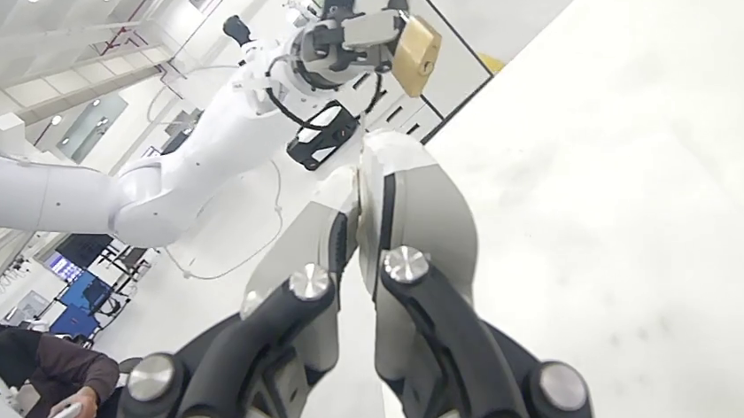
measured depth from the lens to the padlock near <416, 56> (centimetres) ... 27
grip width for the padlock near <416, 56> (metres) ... 0.03
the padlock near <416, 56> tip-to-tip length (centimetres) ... 5
